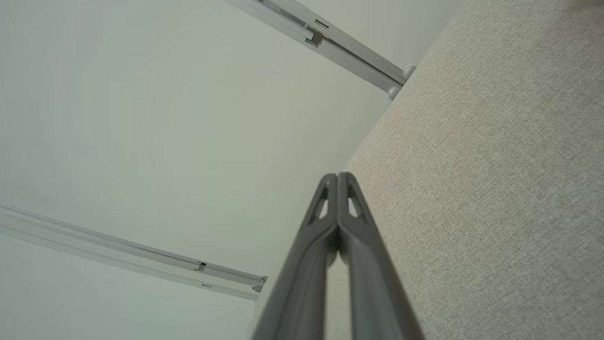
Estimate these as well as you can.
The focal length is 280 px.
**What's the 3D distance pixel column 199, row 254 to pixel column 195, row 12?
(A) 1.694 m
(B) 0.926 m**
B

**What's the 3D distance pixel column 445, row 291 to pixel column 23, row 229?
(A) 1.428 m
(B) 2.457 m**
A

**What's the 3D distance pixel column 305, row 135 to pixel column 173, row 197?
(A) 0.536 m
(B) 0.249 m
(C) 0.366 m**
A

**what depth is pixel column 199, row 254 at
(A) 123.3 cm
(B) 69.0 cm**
A

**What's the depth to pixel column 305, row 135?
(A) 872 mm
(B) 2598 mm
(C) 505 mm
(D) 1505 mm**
A

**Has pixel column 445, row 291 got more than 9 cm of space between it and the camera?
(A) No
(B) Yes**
B

